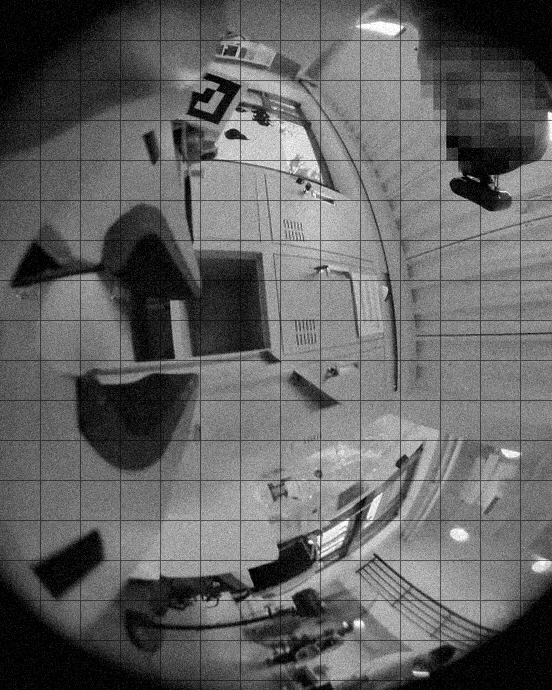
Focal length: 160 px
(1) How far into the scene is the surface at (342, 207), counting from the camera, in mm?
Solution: I'd estimate 495 mm.
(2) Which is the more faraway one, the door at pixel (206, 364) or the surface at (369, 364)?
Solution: The surface at (369, 364) lies farther out.
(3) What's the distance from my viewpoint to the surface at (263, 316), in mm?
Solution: Estimated at 398 mm.
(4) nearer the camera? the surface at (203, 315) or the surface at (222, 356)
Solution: The surface at (222, 356) is the nearer one.
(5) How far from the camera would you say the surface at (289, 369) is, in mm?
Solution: 259 mm or so.
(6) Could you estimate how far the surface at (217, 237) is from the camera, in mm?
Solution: Looks like 337 mm.
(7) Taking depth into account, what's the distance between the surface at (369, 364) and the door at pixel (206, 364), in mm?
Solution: Estimated: 510 mm.
